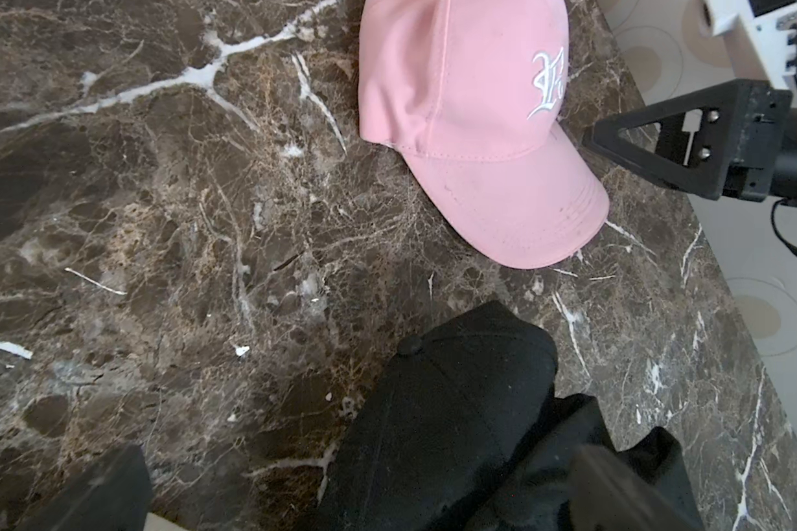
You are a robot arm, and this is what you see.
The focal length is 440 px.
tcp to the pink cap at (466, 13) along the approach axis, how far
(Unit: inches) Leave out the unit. 8.9
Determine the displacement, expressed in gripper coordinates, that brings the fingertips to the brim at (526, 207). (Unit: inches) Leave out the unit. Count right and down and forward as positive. [5.1, 2.0, 9.2]
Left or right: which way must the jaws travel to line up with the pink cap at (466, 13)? right
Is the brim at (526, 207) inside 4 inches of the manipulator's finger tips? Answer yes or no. No
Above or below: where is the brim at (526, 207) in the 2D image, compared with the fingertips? Above
